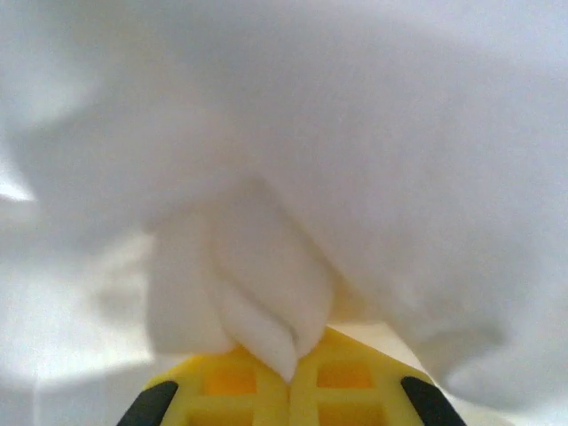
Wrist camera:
<question>How far back from the lens is the t-shirt at pixel column 355, row 160?</question>
<answer>94 millimetres</answer>
<question>distance from camera to pixel column 491, row 305?</question>
<answer>98 millimetres</answer>
<question>What's the camera depth reading for pixel column 97, row 193?</question>
<answer>87 millimetres</answer>
<question>Find the depth of pixel column 17, row 250.</question>
<answer>85 millimetres</answer>
<question>What's the distance to pixel column 86, row 99 from the camera position?</question>
<answer>83 millimetres</answer>
<question>Tell me how far into the scene pixel column 118, row 279 sits, measured from the camera.</question>
<answer>91 millimetres</answer>
<question>Tell me the distance from the camera to pixel column 202, row 247.</question>
<answer>89 millimetres</answer>
